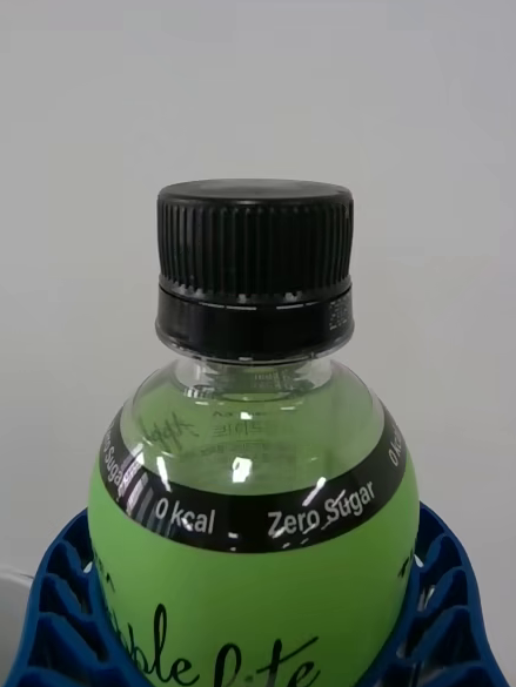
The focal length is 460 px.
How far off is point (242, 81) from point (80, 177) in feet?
0.417

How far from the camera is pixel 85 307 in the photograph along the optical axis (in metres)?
0.330

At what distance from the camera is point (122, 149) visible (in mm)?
308

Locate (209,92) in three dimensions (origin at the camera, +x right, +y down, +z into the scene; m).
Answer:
(-0.032, -0.165, 0.298)

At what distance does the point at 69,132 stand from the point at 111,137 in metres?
0.029

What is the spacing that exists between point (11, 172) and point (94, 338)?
130 millimetres

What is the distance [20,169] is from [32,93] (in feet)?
0.168

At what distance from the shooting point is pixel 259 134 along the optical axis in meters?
0.301

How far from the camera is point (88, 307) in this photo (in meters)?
0.330

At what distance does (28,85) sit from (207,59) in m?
0.123

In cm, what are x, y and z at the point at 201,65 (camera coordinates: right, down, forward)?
(-3.7, -18.2, 29.5)

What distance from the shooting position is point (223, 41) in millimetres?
292

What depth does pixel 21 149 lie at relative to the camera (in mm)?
311

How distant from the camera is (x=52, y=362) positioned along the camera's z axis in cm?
33.9

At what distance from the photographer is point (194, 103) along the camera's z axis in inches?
11.80

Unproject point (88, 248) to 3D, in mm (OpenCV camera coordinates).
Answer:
(-119, -67, 322)

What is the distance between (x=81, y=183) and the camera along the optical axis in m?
0.314

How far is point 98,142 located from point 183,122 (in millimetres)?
61

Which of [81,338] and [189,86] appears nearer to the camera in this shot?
[189,86]

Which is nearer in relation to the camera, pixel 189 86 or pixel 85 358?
pixel 189 86
